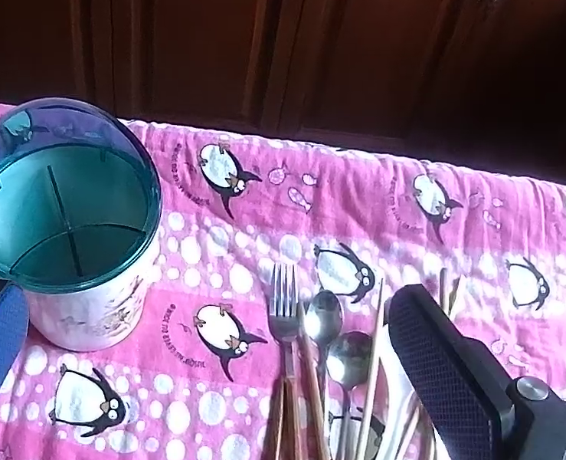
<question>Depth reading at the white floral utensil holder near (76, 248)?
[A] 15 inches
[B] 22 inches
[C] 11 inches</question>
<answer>C</answer>
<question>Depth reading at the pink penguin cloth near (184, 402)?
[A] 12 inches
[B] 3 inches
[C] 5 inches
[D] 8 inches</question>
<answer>A</answer>
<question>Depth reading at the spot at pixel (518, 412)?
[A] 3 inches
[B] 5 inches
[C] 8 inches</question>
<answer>A</answer>
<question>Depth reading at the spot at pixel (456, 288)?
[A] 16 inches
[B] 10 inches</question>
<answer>A</answer>
